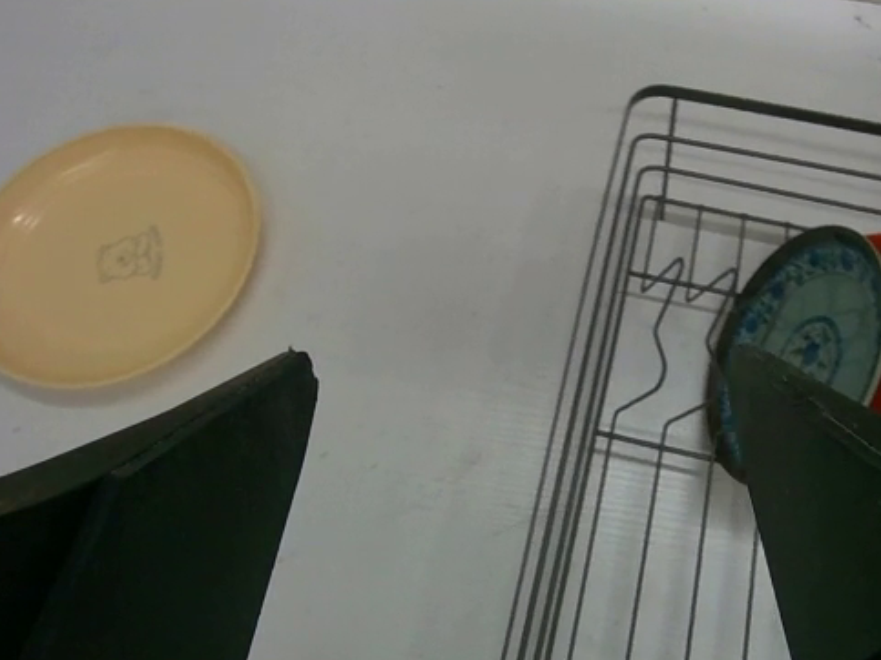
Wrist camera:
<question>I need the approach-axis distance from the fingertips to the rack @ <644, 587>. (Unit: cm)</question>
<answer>4.2</answer>
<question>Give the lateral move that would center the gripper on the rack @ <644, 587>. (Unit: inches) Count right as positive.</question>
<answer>2.4</answer>
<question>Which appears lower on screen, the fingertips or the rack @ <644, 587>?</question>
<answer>the rack @ <644, 587></answer>
